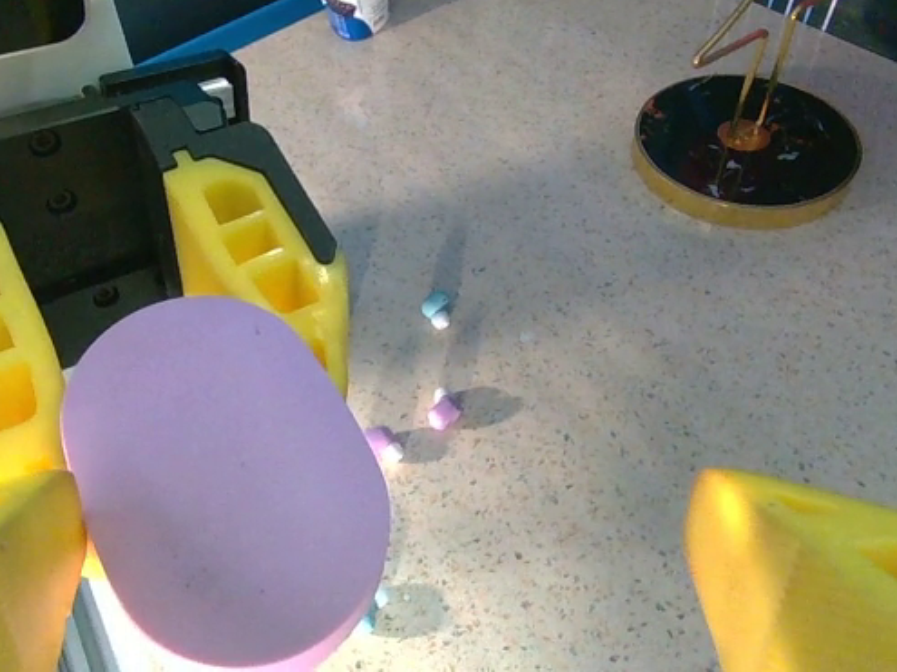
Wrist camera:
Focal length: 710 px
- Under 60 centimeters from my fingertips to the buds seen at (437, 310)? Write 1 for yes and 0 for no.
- 1
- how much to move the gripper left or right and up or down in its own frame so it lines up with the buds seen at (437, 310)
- 3.9 centimeters to the right, then 17.6 centimeters down
